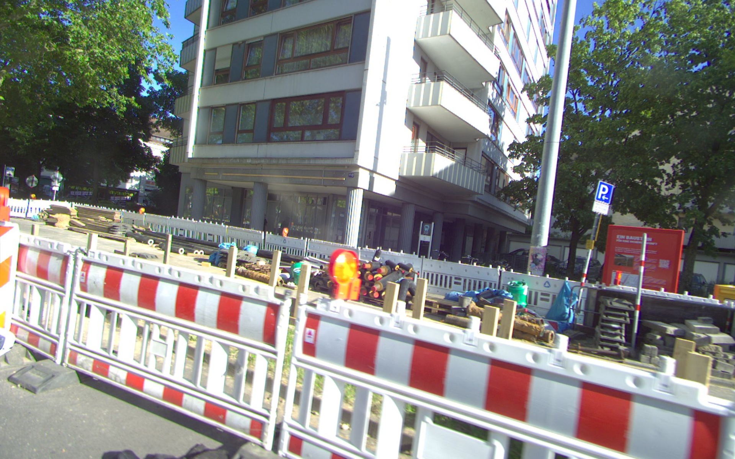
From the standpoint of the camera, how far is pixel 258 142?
16.4m

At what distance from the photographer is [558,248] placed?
35.2 meters

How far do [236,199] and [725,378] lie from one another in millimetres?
20377

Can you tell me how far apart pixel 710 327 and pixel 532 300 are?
325cm

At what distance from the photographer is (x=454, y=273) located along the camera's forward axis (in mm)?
10248

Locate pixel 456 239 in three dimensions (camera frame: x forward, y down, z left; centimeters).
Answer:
(2424, -1, -558)

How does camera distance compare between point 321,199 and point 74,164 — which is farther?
point 74,164

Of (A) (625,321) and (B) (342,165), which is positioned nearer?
(A) (625,321)

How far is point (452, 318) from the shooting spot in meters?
7.87

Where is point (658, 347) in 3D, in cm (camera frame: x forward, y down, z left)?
(656, 179, -503)

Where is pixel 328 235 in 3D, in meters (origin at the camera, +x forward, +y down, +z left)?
(17.70, -0.19, 1.89)

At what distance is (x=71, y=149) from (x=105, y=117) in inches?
150

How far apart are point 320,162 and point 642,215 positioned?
1428cm

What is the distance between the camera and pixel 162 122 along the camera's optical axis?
147ft

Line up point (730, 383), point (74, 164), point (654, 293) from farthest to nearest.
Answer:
point (74, 164) → point (654, 293) → point (730, 383)

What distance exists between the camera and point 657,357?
6.39 m

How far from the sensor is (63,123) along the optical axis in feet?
107

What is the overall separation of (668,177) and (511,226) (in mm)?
13838

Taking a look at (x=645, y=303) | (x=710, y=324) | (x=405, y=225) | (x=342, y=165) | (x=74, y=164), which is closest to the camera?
(x=710, y=324)

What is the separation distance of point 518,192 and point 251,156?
13.1 meters

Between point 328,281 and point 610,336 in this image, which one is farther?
point 328,281

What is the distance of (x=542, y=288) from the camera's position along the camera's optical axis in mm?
9100

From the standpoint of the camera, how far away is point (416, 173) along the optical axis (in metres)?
15.4
